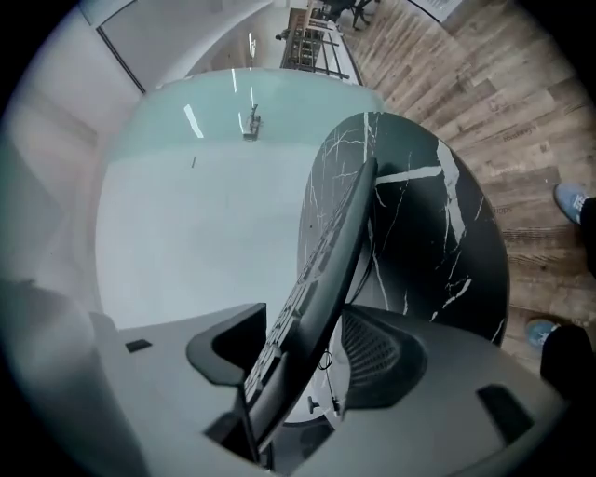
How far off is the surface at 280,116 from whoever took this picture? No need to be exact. 27 inches
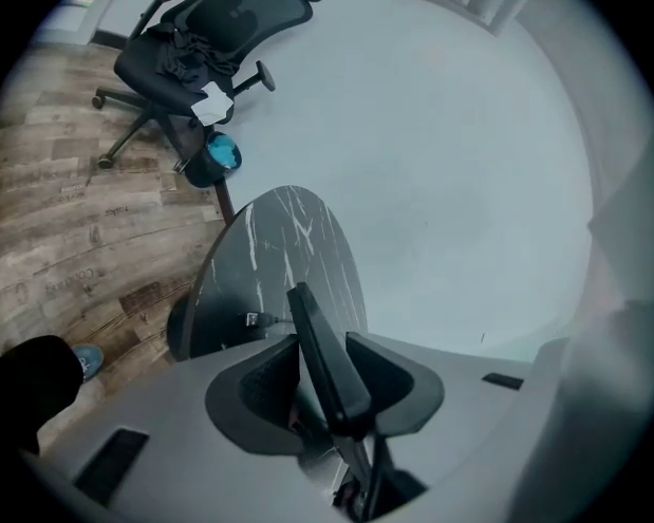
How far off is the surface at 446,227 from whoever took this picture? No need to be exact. 25 inches
